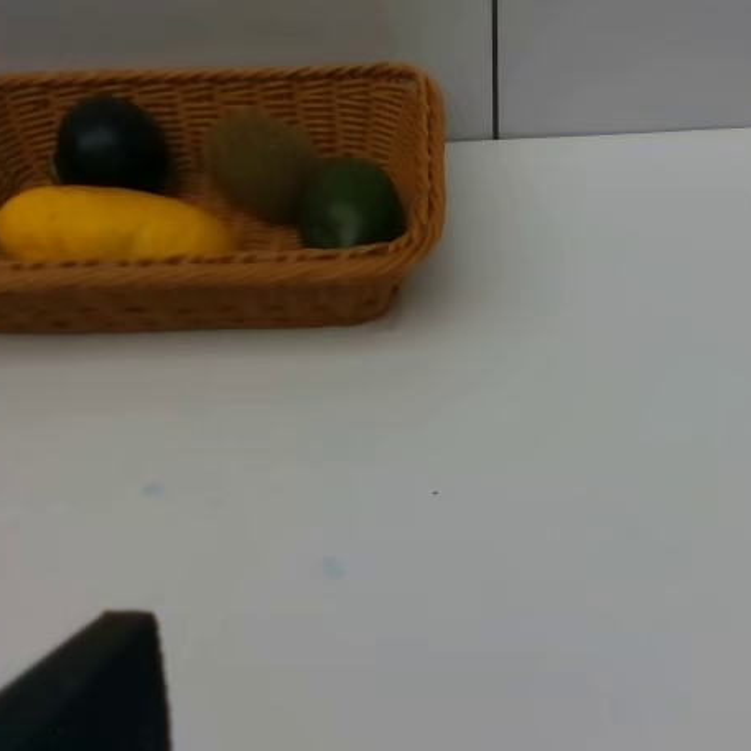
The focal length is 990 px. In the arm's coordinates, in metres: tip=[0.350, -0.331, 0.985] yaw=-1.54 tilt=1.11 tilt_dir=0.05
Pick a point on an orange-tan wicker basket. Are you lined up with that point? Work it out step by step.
Orange-tan wicker basket: at (424, 183)
Spot straight below the gripper: below the image
Offset right in the image ≈ -0.037 m
Offset up in the image ≈ 0.351 m
Image right, in the arm's axes = (cos(yaw), sin(yaw)) = (cos(-1.54), sin(-1.54)) = (0.031, -1.000)
Image up, in the arm's axes = (-sin(yaw), cos(yaw)) = (1.000, 0.031)
Move = offset right × image right + offset up × image up = -0.037 × (0.031, -1.000) + 0.351 × (1.000, 0.031) = (0.350, 0.048) m
Target = tip + move = (0.350, -0.331) + (0.350, 0.048) = (0.700, -0.283) m
Distance to move = √(0.350² + 0.048²) = 0.353 m
Lined up (within 0.02 m)? 0.353 ≥ 0.02, so no
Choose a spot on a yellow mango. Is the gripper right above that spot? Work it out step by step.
Yellow mango: at (104, 224)
Spot straight below the gripper: below the image
Offset right in the image ≈ -0.193 m
Offset up in the image ≈ 0.330 m
Image right, in the arm's axes = (cos(yaw), sin(yaw)) = (cos(-1.54), sin(-1.54)) = (0.031, -1.000)
Image up, in the arm's axes = (-sin(yaw), cos(yaw)) = (1.000, 0.031)
Move = offset right × image right + offset up × image up = -0.193 × (0.031, -1.000) + 0.330 × (1.000, 0.031) = (0.324, 0.203) m
Target = tip + move = (0.350, -0.331) + (0.324, 0.203) = (0.674, -0.128) m
Distance to move = √(0.324² + 0.203²) = 0.382 m
Lined up (within 0.02 m)? 0.382 ≥ 0.02, so no
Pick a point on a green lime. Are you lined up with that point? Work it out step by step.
Green lime: at (351, 201)
Spot straight below the gripper: below the image
Offset right in the image ≈ -0.073 m
Offset up in the image ≈ 0.346 m
Image right, in the arm's axes = (cos(yaw), sin(yaw)) = (cos(-1.54), sin(-1.54)) = (0.031, -1.000)
Image up, in the arm's axes = (-sin(yaw), cos(yaw)) = (1.000, 0.031)
Move = offset right × image right + offset up × image up = -0.073 × (0.031, -1.000) + 0.346 × (1.000, 0.031) = (0.344, 0.084) m
Target = tip + move = (0.350, -0.331) + (0.344, 0.084) = (0.694, -0.247) m
Distance to move = √(0.344² + 0.084²) = 0.354 m
Lined up (within 0.02 m)? 0.354 ≥ 0.02, so no
